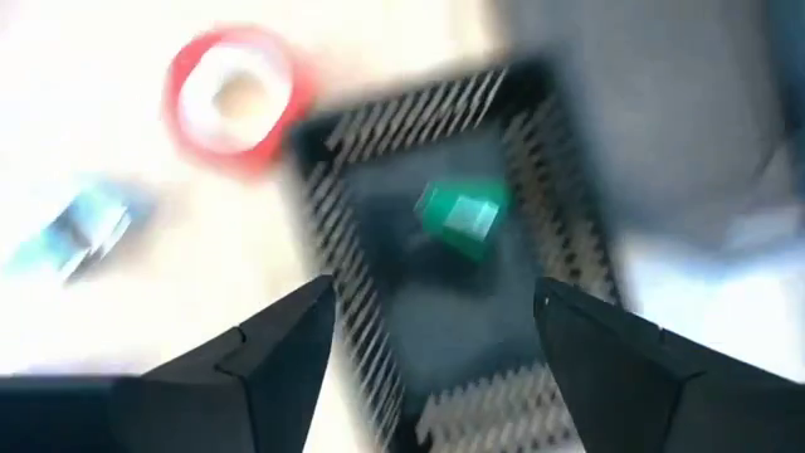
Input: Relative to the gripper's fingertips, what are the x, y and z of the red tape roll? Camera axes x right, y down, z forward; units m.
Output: [-0.088, -0.052, 0.096]
